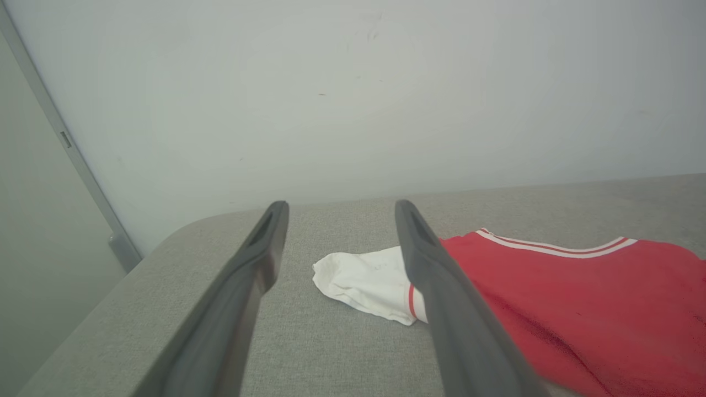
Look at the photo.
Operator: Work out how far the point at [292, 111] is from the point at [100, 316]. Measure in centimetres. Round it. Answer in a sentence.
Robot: I'd say 44 cm.
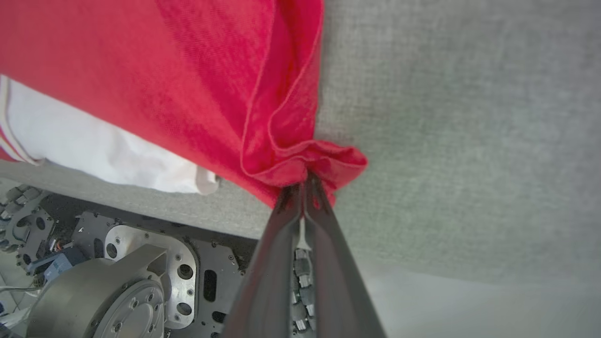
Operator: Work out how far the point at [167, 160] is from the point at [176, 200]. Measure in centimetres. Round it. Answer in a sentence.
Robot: I'd say 4 cm.
